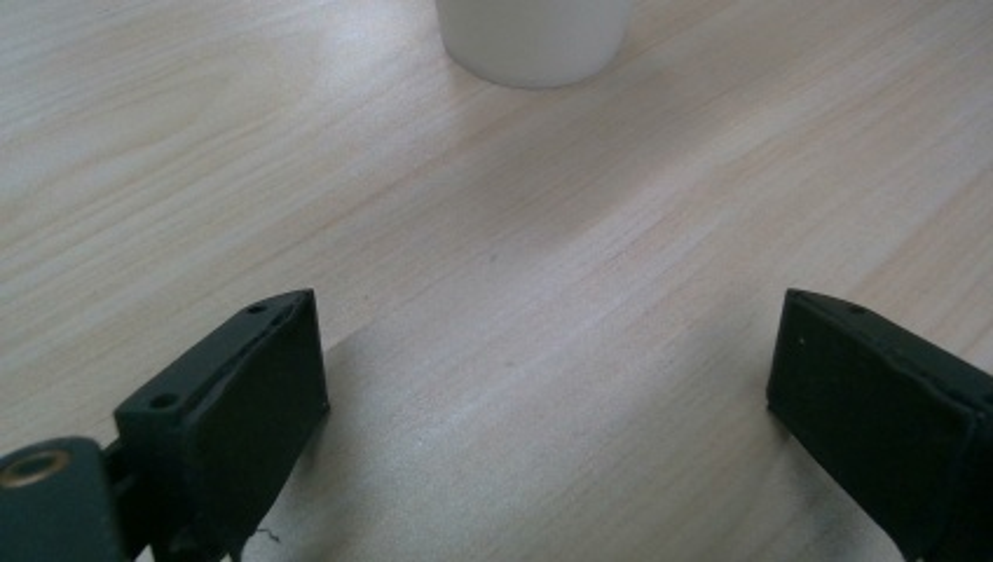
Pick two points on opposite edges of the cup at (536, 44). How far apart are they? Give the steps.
Real size: about 5.0 cm
Edges: (446, 44), (621, 44)
Size in pixels = 621 - 446 = 175 px
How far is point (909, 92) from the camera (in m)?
0.14
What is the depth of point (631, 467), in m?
0.09
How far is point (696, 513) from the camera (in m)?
0.09
